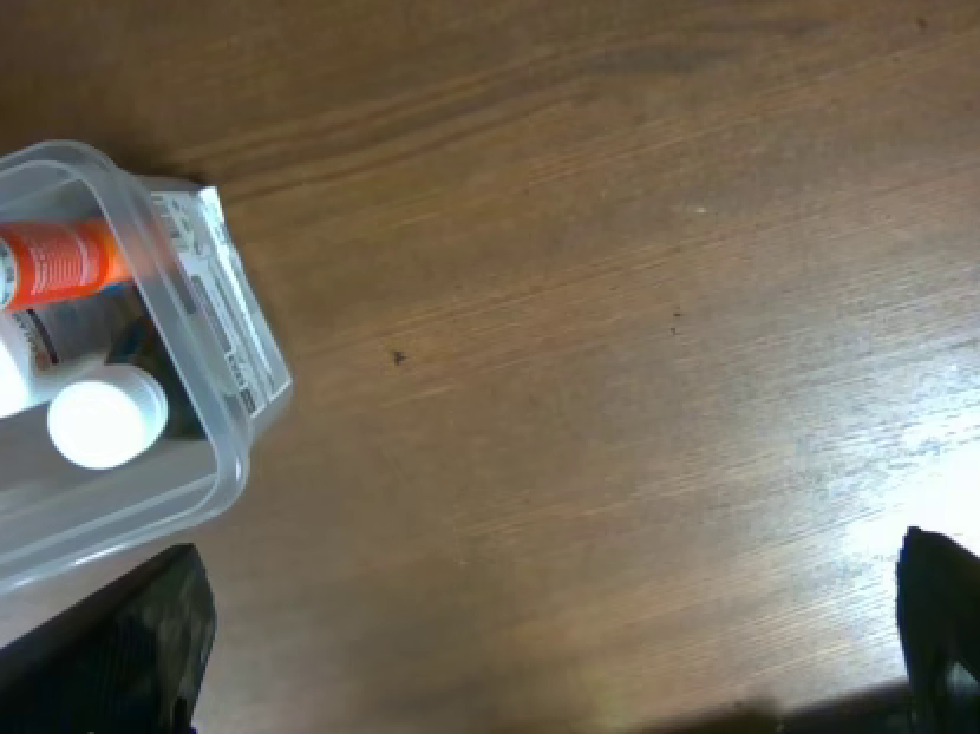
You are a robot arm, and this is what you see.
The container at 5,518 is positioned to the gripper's left.
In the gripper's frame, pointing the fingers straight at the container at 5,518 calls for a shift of 25.2 centimetres left and 17.5 centimetres down.
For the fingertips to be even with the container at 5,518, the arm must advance 21.9 centimetres.
